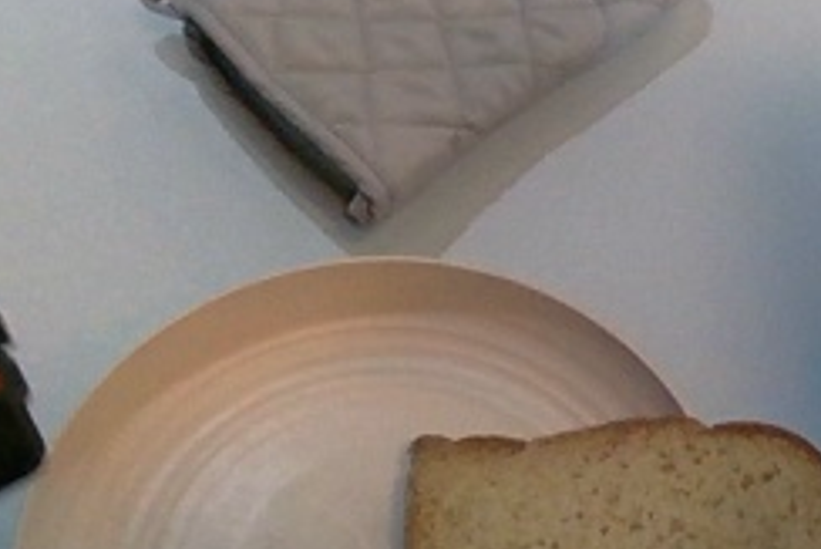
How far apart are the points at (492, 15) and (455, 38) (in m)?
0.021
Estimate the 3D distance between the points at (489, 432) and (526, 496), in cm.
3.6
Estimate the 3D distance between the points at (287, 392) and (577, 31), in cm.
21.8
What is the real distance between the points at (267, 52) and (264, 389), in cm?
16.1
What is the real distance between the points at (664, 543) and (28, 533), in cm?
20.0
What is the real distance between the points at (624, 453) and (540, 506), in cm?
3.2
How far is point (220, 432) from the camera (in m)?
0.462
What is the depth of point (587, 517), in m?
0.408
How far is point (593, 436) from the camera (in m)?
0.428
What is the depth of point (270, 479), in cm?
45.8
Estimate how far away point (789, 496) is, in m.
0.395
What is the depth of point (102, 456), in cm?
45.7
